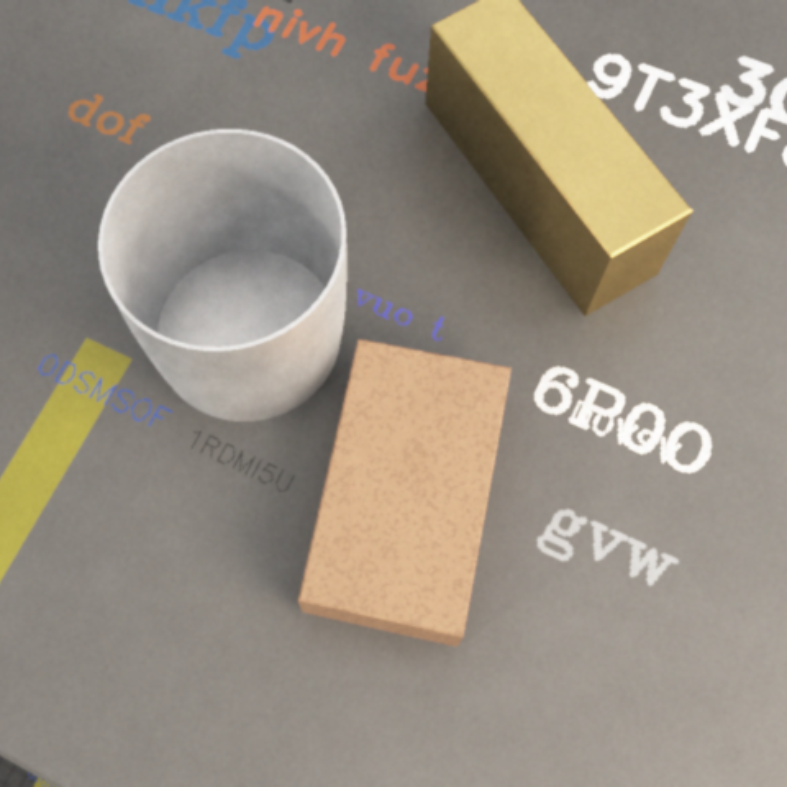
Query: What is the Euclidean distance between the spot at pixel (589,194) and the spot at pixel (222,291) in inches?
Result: 6.1
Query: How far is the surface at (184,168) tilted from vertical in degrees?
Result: 1
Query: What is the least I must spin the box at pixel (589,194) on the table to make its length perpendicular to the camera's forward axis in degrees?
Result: 58
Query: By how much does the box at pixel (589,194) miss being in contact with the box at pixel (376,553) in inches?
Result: 1.9
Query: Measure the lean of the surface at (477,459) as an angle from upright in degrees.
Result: 90
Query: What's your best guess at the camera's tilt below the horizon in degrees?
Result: 70
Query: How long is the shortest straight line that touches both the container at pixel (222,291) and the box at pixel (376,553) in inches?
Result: 0.3
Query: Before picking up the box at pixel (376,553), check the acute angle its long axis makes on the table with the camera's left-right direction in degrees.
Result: 79
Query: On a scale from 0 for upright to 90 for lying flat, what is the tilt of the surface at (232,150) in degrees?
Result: 0
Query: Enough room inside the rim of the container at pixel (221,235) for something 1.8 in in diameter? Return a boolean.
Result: True
